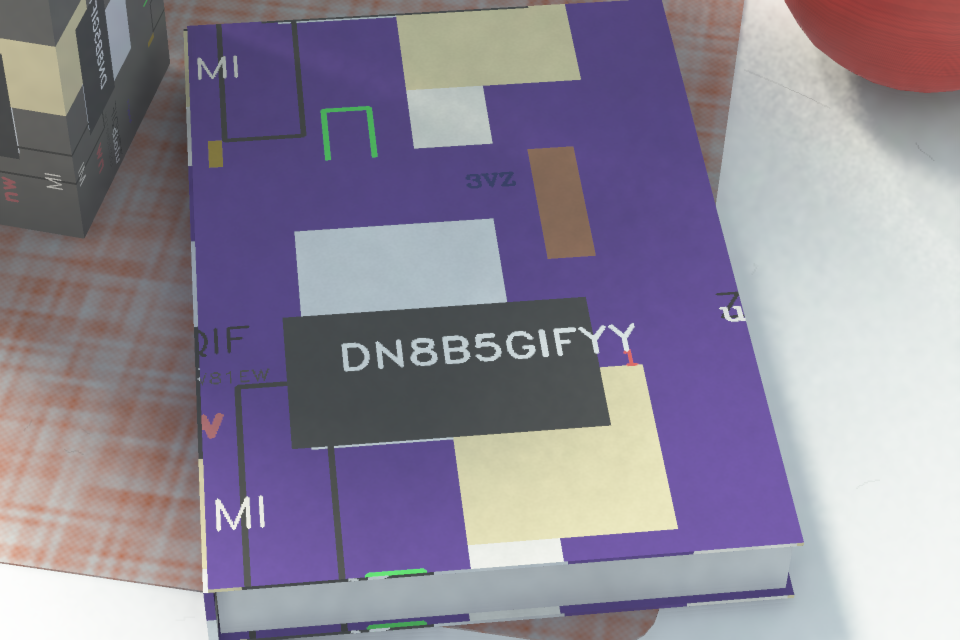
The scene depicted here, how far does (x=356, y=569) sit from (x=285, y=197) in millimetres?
110

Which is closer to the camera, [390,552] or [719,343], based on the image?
[390,552]

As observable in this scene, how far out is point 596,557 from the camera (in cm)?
46.8

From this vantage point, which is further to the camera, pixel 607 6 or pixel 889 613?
pixel 607 6

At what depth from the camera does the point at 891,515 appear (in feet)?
1.65

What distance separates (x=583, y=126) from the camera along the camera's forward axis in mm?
559

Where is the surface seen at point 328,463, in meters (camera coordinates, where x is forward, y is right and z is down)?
(0.484, -0.032, 0.030)

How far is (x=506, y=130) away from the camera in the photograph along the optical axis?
1.829ft

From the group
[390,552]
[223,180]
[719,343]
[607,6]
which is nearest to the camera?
[390,552]

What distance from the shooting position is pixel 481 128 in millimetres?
558

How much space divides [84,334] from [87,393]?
0.061 feet

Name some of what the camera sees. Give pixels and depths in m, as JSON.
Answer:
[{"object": "book", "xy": [467, 328], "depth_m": 0.512}]

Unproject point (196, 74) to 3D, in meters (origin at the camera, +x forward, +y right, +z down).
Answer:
(0.570, -0.070, -0.060)

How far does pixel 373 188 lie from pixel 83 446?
0.09 metres

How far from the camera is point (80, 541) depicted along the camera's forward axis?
19.39 inches

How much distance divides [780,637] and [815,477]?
45 millimetres

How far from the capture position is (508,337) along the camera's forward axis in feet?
1.67

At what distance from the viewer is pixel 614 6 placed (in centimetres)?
59.1
